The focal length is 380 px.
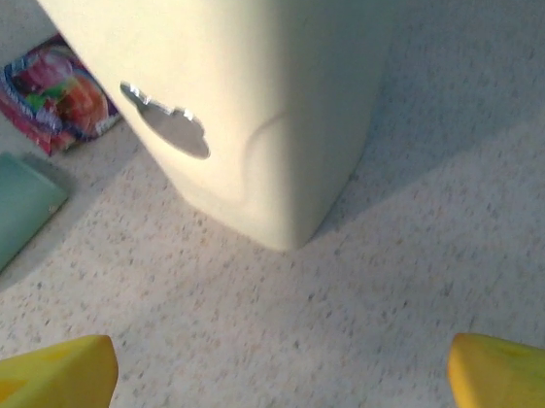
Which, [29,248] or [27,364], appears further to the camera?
[29,248]

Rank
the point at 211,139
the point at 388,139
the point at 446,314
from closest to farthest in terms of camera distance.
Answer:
the point at 211,139, the point at 446,314, the point at 388,139

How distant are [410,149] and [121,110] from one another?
209 mm

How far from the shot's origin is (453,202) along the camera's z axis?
0.271 metres

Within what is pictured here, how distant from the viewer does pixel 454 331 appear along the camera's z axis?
231 mm

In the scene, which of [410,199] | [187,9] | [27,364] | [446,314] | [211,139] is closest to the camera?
[27,364]

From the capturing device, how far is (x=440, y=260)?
0.252 meters

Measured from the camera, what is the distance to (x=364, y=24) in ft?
0.482

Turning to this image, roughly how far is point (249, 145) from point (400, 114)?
0.205m

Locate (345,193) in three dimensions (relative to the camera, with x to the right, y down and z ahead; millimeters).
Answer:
(54, -8, 282)

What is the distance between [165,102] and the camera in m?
0.155

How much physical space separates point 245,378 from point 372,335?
0.083 metres

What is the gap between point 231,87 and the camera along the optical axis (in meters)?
0.120

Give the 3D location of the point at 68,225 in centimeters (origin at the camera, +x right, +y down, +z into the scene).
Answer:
(-15.8, 1.7, 29.4)

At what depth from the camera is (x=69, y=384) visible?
2.92 inches

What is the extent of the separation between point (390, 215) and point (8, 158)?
0.995 feet

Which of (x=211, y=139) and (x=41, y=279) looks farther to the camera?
(x=41, y=279)

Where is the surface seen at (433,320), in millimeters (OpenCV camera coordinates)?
(101, 73, 235)

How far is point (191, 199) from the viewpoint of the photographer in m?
0.277

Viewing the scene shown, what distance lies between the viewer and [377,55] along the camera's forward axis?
0.620 ft

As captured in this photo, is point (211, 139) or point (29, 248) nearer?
point (211, 139)

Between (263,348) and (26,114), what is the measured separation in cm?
26.6

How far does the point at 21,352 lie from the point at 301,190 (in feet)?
0.718
